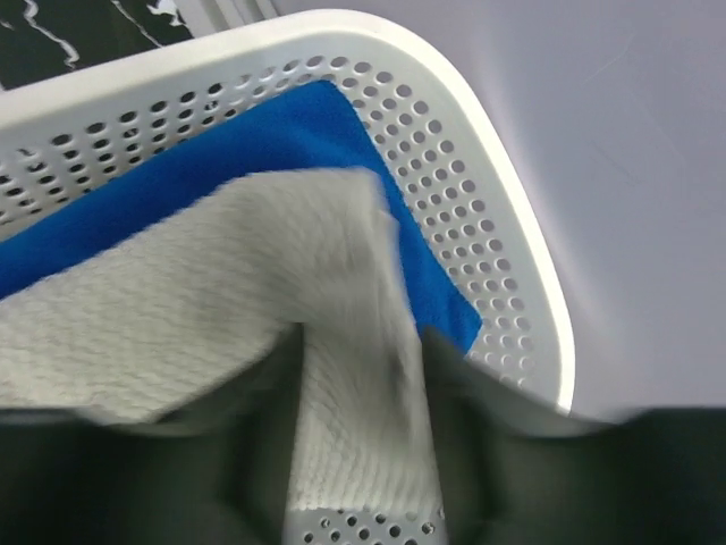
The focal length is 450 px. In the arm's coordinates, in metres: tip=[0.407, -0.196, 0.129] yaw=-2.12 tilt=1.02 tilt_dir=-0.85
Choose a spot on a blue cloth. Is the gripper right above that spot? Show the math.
Blue cloth: at (309, 127)
Going straight down, the gripper lands at: (362, 335)
Error right in the image ≈ -0.004 m
Error up in the image ≈ 0.090 m
Image right, in the arm's axes = (cos(yaw), sin(yaw)) = (cos(-2.12), sin(-2.12)) = (-0.522, -0.853)
Image up, in the arm's axes = (-sin(yaw), cos(yaw)) = (0.853, -0.522)
Move = error right × image right + error up × image up = -0.004 × (-0.522, -0.853) + 0.090 × (0.853, -0.522) = (0.079, -0.044) m
Target = tip + move = (0.407, -0.196) + (0.079, -0.044) = (0.486, -0.240) m
Length of the move = √(0.079² + (-0.044)²) = 0.090 m
Lined up (within 0.02 m)? 0.090 ≥ 0.02, so no
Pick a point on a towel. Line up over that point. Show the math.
Towel: at (121, 335)
Going straight down, the gripper lands at: (362, 335)
Error right in the image ≈ -0.073 m
Error up in the image ≈ 0.001 m
Image right, in the arm's axes = (cos(yaw), sin(yaw)) = (cos(-2.12), sin(-2.12)) = (-0.522, -0.853)
Image up, in the arm's axes = (-sin(yaw), cos(yaw)) = (0.853, -0.522)
Move = error right × image right + error up × image up = -0.073 × (-0.522, -0.853) + 0.001 × (0.853, -0.522) = (0.039, 0.062) m
Target = tip + move = (0.407, -0.196) + (0.039, 0.062) = (0.446, -0.134) m
Length of the move = √(0.039² + 0.062²) = 0.073 m
Lined up to begin with (within 0.02 m)? 0.073 ≥ 0.02, so no
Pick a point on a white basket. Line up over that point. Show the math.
White basket: at (74, 130)
Going straight down, the gripper lands at: (362, 335)
Error right in the image ≈ -0.091 m
Error up in the image ≈ 0.070 m
Image right, in the arm's axes = (cos(yaw), sin(yaw)) = (cos(-2.12), sin(-2.12)) = (-0.522, -0.853)
Image up, in the arm's axes = (-sin(yaw), cos(yaw)) = (0.853, -0.522)
Move = error right × image right + error up × image up = -0.091 × (-0.522, -0.853) + 0.070 × (0.853, -0.522) = (0.107, 0.041) m
Target = tip + move = (0.407, -0.196) + (0.107, 0.041) = (0.514, -0.155) m
Length of the move = √(0.107² + 0.041²) = 0.115 m
Lined up to begin with (within 0.02 m)? 0.115 ≥ 0.02, so no
